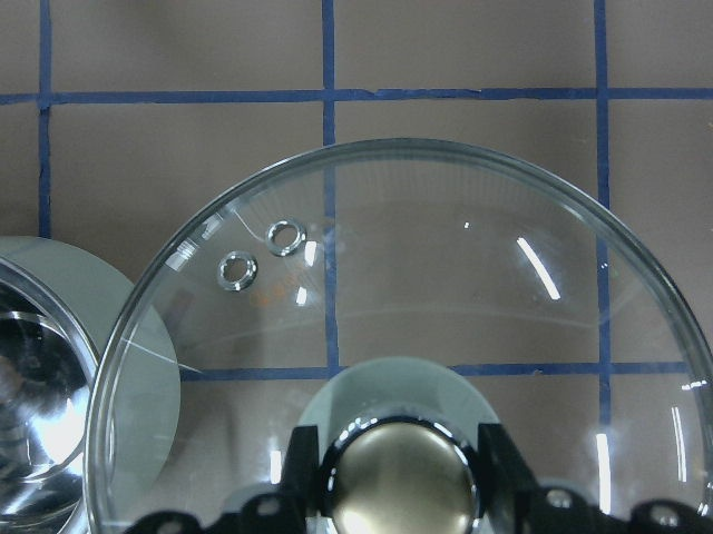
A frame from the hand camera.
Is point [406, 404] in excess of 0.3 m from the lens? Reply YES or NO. NO
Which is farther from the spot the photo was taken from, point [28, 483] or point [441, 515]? Of point [28, 483] and point [441, 515], the more distant from the viewpoint is point [28, 483].
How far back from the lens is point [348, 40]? The distance from the camera to point [348, 40] is 0.440 m.
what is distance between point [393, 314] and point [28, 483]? Point [28, 483] lies at a distance from point [393, 314] of about 0.314 m.
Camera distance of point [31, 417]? The depth at point [31, 417] is 0.401 m.
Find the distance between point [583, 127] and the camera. By my estimate, point [583, 127] is 0.444 m from the camera.
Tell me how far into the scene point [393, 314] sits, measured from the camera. By my estimate, point [393, 314] is 0.439 m from the camera.
